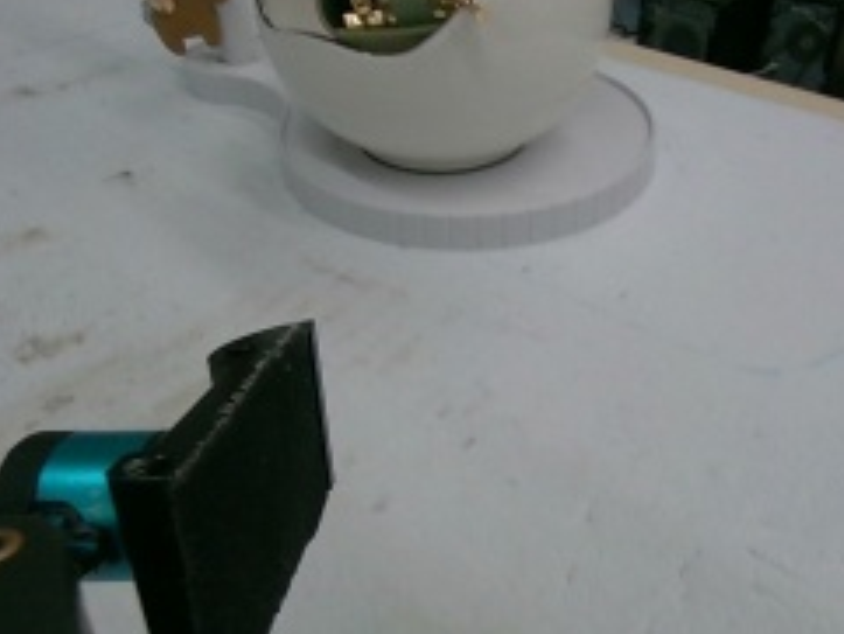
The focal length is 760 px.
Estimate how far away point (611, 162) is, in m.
0.32
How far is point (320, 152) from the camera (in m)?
0.32
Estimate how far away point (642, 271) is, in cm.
28.3
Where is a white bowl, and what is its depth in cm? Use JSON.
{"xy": [439, 106], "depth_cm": 26.4}
